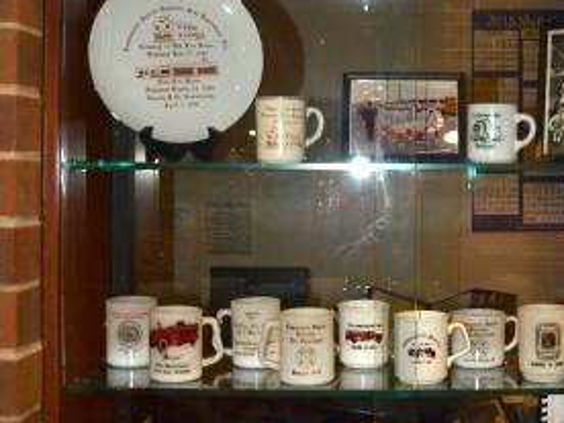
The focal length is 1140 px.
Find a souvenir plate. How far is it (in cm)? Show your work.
Location: (174, 56)
Edge pixels: (99, 11), (252, 101)
Span in the image = sqrt((252 - 99)^2 + (101 - 11)^2) = 178 px
Real span: about 26.2 cm
Distance from the camera = focal length * real span / span in the image = 1140 * 26.2 / 178 = 167.8 cm
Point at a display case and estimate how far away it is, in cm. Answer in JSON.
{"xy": [399, 213], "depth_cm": 166.8}
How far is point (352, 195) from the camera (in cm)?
176.4
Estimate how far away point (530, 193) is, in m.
1.777
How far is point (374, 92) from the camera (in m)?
1.706
